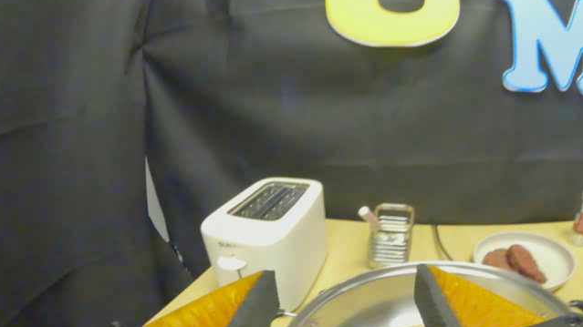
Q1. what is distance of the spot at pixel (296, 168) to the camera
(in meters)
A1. The camera is 0.710 meters from the spot at pixel (296, 168).

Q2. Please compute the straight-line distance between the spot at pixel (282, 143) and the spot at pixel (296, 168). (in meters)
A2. My estimate is 0.076 meters.

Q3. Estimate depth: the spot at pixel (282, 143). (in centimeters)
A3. Somewhere near 70.2 centimeters.

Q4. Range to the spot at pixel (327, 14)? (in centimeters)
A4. Its depth is about 58.0 centimeters.

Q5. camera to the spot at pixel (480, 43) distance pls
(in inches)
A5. It's about 19.4 inches away.

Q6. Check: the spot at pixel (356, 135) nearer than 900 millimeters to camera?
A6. yes

